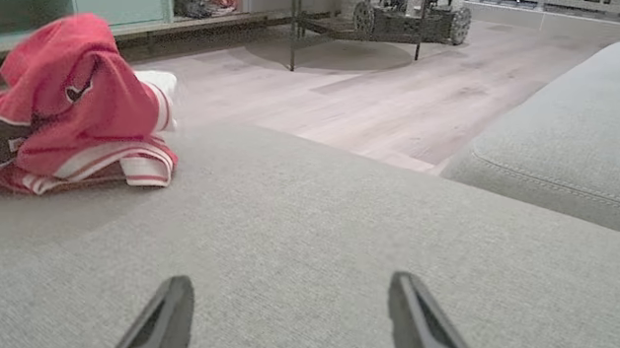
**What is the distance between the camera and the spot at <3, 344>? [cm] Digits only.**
23.0

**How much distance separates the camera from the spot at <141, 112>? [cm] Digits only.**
35.7

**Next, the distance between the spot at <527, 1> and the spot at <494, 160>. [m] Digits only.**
3.628

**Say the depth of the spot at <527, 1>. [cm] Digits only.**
371.6

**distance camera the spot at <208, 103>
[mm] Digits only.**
1810

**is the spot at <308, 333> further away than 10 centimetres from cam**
Yes

